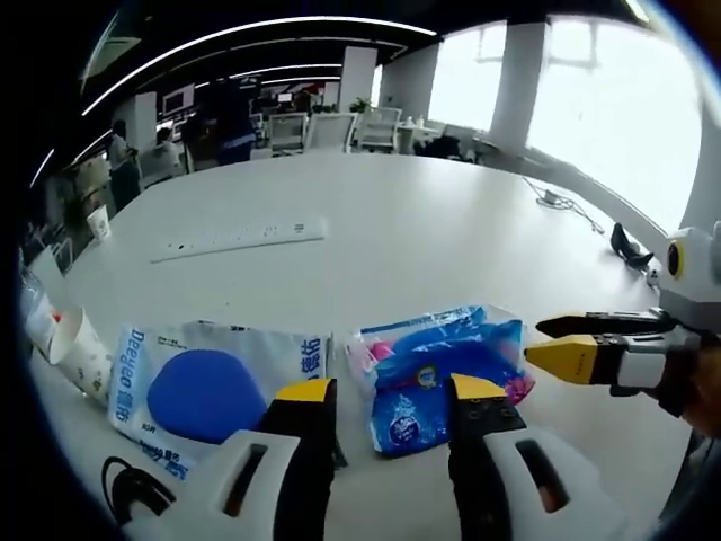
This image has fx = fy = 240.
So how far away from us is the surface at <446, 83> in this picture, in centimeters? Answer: approx. 278.6cm
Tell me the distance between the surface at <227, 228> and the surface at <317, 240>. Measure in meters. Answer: approx. 0.164m
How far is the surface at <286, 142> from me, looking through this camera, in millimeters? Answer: approx. 2335mm
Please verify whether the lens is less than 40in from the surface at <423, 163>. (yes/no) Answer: yes
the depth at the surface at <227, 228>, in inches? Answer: approx. 12.4in
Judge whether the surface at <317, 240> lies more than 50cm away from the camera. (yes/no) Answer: no
